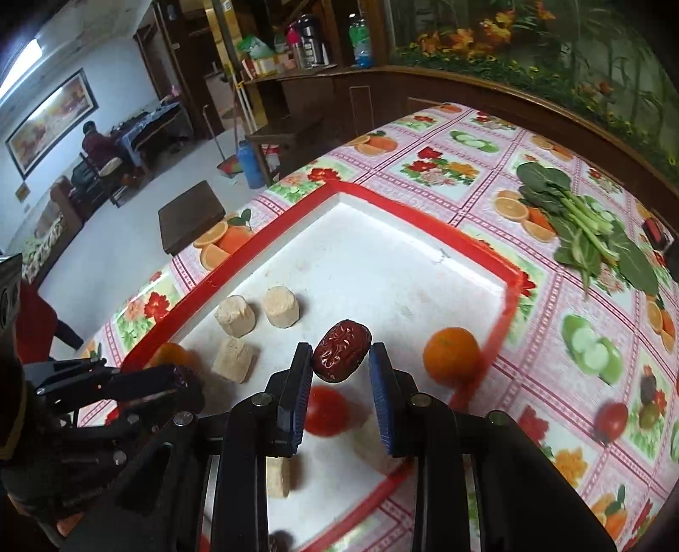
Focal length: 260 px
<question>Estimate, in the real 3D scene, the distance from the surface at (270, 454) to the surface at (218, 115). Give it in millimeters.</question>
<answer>3889</answer>
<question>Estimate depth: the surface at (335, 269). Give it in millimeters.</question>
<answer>220</answer>
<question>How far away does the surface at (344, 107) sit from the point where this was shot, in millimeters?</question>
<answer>1126</answer>
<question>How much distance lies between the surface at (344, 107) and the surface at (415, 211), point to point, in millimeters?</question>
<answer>1250</answer>
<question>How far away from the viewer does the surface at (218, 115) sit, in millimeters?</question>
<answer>2736</answer>
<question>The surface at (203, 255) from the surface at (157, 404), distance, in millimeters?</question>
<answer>181</answer>
